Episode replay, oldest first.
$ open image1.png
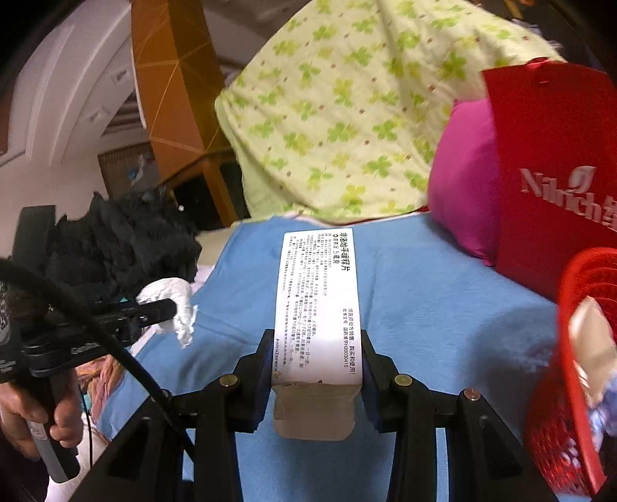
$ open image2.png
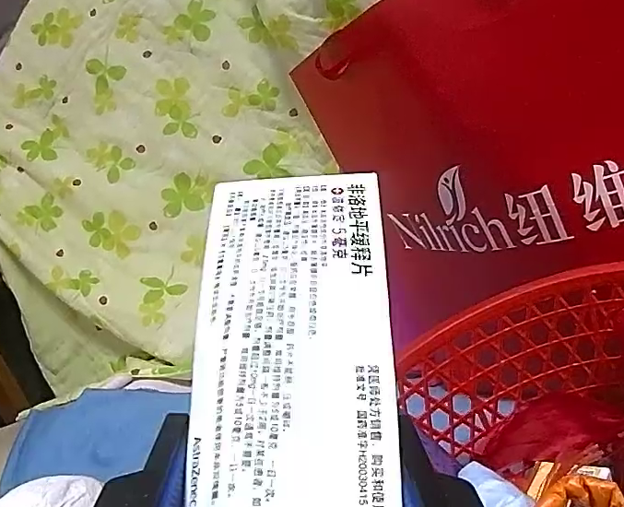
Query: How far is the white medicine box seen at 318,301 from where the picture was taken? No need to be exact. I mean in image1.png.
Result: Roughly 122 millimetres from the viewpoint.
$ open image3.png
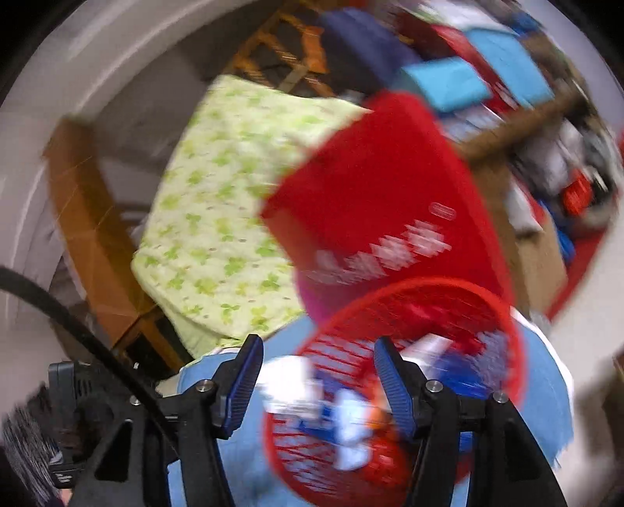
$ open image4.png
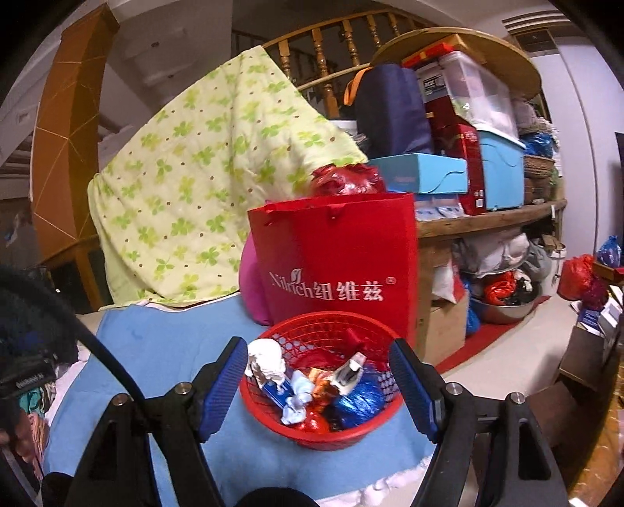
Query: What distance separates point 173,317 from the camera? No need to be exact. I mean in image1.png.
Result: It's 179 millimetres away.
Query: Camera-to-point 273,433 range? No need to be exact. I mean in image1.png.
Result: The camera is 217 millimetres from point 273,433.
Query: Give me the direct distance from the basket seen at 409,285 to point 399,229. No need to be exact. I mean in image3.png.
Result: 67 millimetres
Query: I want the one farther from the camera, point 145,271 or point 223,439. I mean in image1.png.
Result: Point 145,271 is the farther one.
